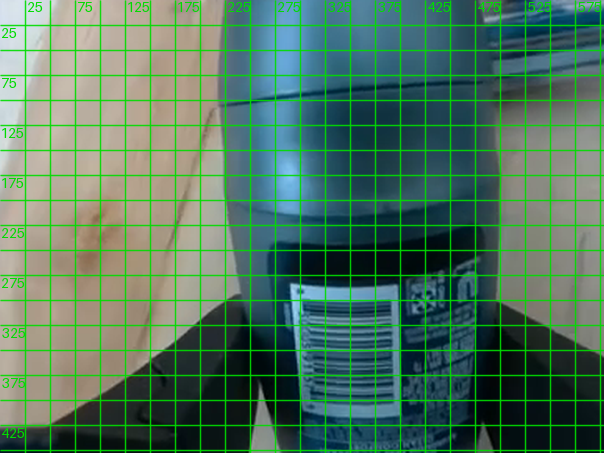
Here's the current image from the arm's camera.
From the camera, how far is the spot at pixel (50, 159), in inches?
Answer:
Measured from the camera, the spot at pixel (50, 159) is 4.5 inches away.
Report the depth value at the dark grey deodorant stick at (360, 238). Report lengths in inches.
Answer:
The dark grey deodorant stick at (360, 238) lies at roughly 2.8 inches from the camera.
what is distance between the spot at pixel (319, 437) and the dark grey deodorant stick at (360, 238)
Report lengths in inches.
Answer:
The real-world distance between the spot at pixel (319, 437) and the dark grey deodorant stick at (360, 238) is approximately 1.3 inches.
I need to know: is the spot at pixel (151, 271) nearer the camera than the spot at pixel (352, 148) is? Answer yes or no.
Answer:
no
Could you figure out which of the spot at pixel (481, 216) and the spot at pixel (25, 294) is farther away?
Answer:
Between the spot at pixel (481, 216) and the spot at pixel (25, 294), the one lying at greater depth is the spot at pixel (25, 294).
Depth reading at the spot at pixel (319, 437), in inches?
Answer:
The spot at pixel (319, 437) sits 3.2 inches from the camera.
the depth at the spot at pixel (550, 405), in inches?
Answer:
Seen from the camera, the spot at pixel (550, 405) lies at a depth of 2.8 inches.
